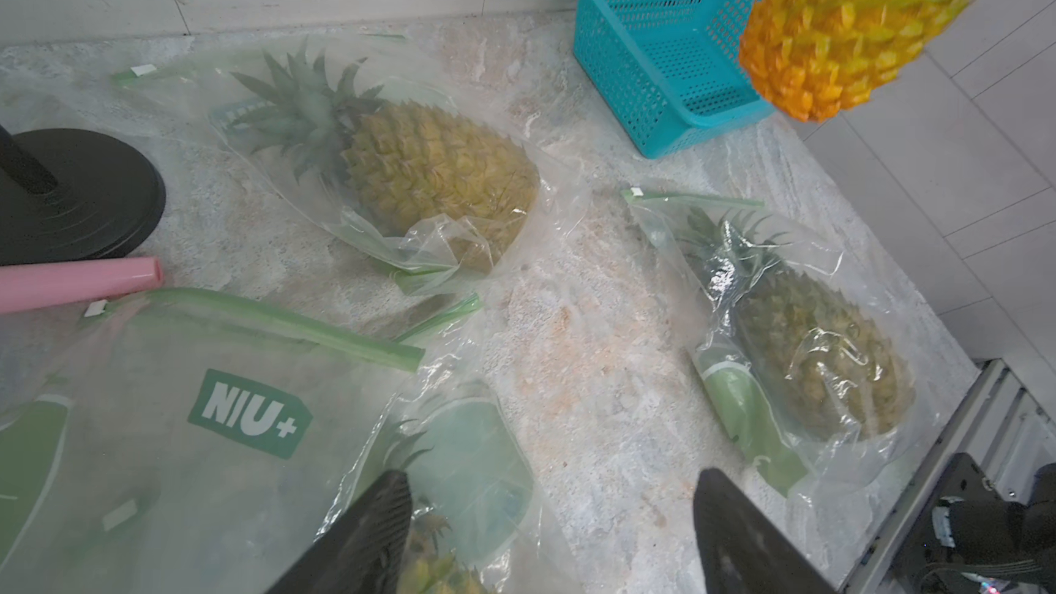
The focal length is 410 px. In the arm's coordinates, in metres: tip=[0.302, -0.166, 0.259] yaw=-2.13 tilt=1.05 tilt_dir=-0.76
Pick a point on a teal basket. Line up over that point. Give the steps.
Teal basket: at (626, 54)
Where the gripper would land: (444, 503)
Gap right in the image: about 0.135 m
Gap up in the image: about 0.404 m
Image right, in the arm's axes = (cos(yaw), sin(yaw)) = (cos(-2.13), sin(-2.13)) = (-0.531, -0.848)
Image up, in the arm's axes = (-sin(yaw), cos(yaw)) = (0.848, -0.531)
Move = gap right * image right + gap up * image up = 0.135 * (-0.531, -0.848) + 0.404 * (0.848, -0.531) = (0.271, -0.329) m
New position = tip + move = (0.302, -0.166) + (0.271, -0.329) = (0.573, -0.495) m
Distance to move = sqrt(0.271^2 + (-0.329)^2) = 0.426 m
Already lined up (within 0.02 m)? 0.426 >= 0.02, so no
